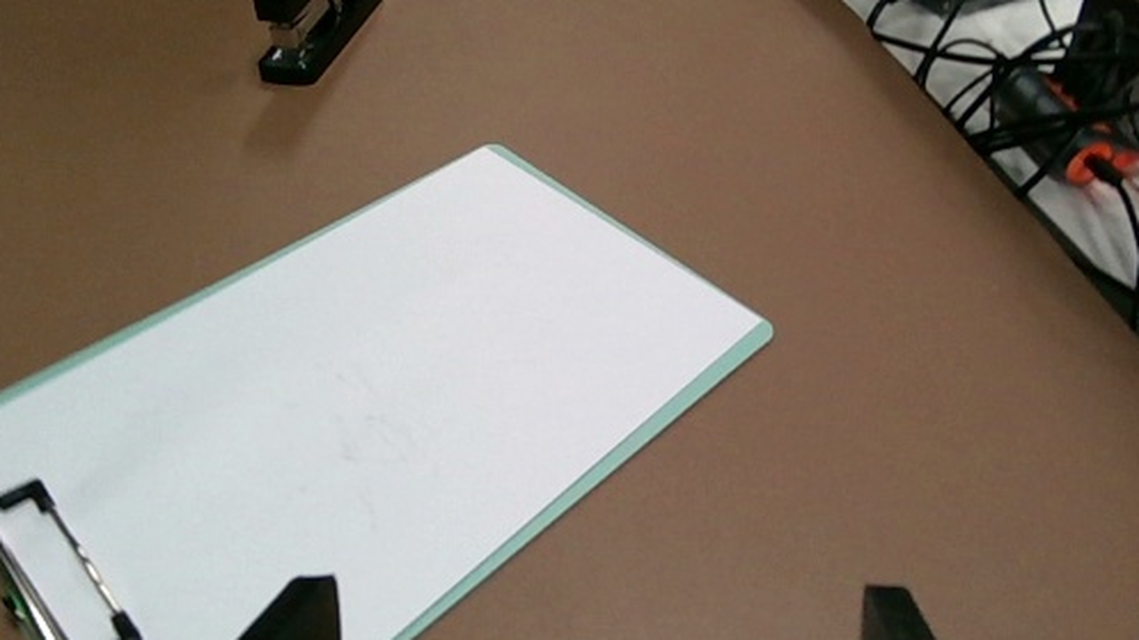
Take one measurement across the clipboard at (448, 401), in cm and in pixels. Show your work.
True size: about 30.2 cm
Opposite edges: (47, 606), (696, 275)
Apparent size = sqrt((696 - 47)^2 + (606 - 275)^2) = 729 px
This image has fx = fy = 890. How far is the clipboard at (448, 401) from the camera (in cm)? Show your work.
Distance from the camera = focal length * true size / apparent size = 890 * 30.2 / 729 = 36.9 cm
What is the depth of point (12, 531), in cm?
33.8
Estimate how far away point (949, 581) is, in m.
0.34
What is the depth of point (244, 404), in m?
0.39
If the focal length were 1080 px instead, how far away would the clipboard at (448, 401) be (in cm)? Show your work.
Distance from the camera = focal length * true size / apparent size = 1080 * 30.2 / 729 = 44.7 cm
